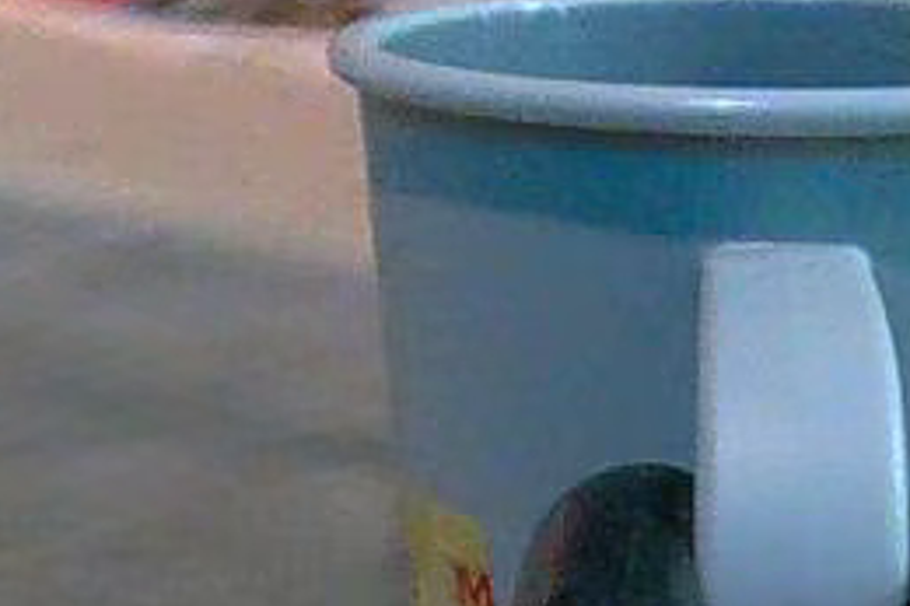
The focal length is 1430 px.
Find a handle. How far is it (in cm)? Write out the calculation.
Position in the image: (806, 467)
Endpoints: (708, 602), (901, 602)
Size in the image = 901 − 708 = 193 px
Real size ≈ 1.0 cm
Distance from the camera = focal length × real size ÷ size in the image = 1430 × 1.0 ÷ 193 = 7.4 cm
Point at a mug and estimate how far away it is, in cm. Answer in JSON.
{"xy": [820, 250], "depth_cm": 10.4}
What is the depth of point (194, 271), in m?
0.31
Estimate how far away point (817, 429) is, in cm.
8.0
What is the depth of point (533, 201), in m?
0.12
